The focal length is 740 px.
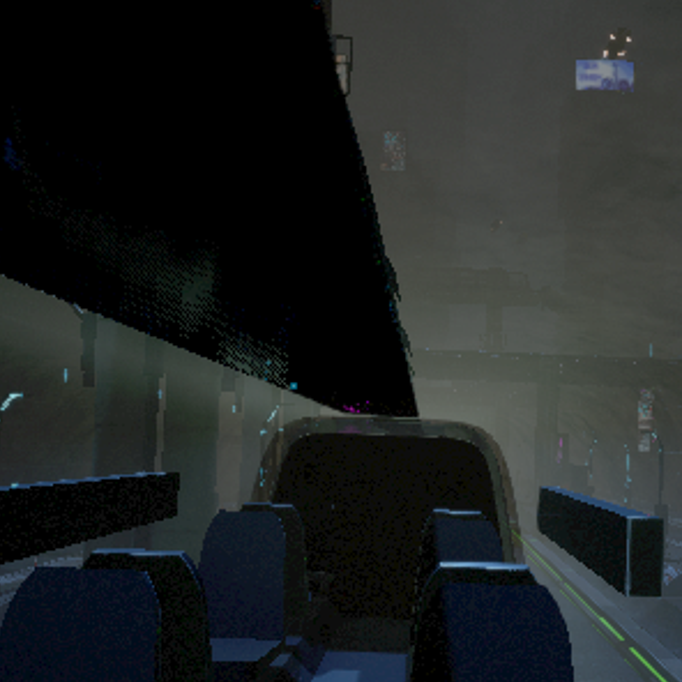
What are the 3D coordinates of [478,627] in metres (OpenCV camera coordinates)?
(0.41, 0.84, 2.04)

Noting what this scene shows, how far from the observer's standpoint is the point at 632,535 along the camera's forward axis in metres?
2.23

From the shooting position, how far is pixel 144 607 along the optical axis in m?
2.17

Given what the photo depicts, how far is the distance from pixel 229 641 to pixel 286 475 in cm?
335

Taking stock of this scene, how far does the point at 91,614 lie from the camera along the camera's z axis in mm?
2184

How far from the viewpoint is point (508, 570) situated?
2425 mm

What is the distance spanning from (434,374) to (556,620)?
56216 mm

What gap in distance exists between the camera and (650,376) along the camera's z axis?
55.2 meters

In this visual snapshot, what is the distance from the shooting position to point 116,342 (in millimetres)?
13347

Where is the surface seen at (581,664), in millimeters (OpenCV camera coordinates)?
(6512, 8770, 18409)

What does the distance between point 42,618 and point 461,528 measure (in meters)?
2.36

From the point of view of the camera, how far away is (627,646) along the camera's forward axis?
64.0ft

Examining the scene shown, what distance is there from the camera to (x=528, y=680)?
77.6 inches

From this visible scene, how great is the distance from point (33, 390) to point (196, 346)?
33851mm

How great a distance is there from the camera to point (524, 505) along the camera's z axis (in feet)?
194

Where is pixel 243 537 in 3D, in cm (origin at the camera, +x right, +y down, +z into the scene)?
(-52, 112, 409)
